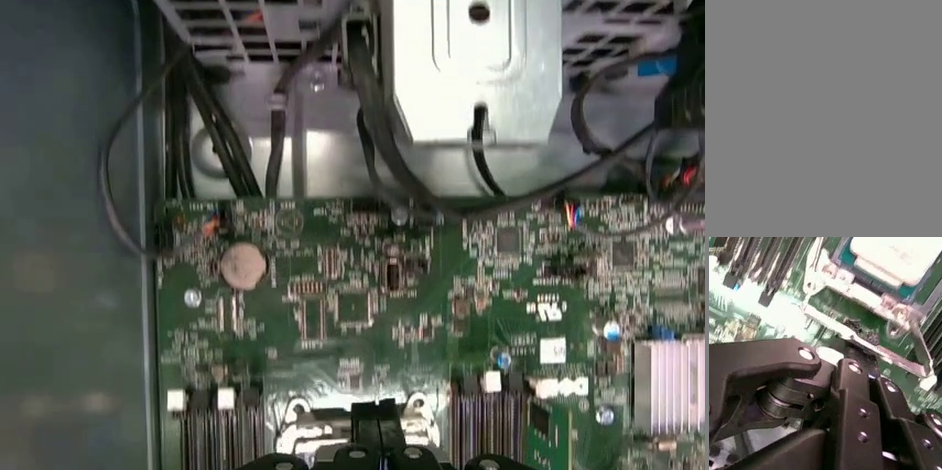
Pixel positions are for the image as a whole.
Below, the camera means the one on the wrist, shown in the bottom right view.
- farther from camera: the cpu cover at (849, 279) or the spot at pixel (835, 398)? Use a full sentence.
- Of the cpu cover at (849, 279) and the spot at pixel (835, 398), the more distant from the viewpoint is the cpu cover at (849, 279).
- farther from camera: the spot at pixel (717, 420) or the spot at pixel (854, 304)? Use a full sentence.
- Of the spot at pixel (717, 420) and the spot at pixel (854, 304), the more distant from the viewpoint is the spot at pixel (854, 304).
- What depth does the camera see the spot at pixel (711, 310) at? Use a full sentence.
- The camera is separated from the spot at pixel (711, 310) by 20.0 cm.
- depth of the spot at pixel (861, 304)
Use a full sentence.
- The distance between the lens and the spot at pixel (861, 304) is 18.9 cm.
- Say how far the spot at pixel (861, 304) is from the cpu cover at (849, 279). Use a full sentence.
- Between the spot at pixel (861, 304) and the cpu cover at (849, 279), the distance is 1.6 cm.
